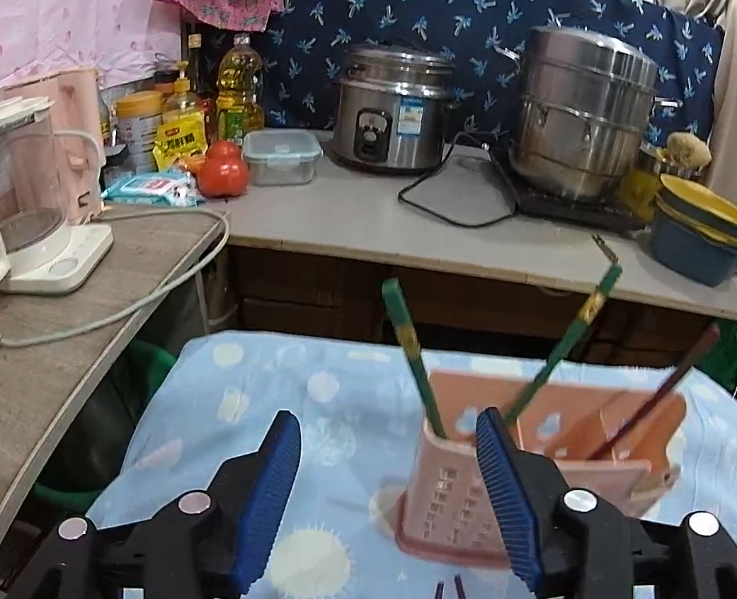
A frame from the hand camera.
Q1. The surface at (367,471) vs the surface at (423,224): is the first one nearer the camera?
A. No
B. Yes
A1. B.

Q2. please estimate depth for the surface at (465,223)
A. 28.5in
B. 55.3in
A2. A.

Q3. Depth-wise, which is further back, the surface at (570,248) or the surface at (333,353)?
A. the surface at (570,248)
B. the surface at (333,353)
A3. A.

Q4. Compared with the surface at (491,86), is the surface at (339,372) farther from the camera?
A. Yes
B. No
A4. B.

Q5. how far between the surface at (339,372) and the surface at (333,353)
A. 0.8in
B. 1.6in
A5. B.

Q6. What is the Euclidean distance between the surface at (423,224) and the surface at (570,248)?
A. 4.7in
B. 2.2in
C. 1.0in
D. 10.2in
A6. D.

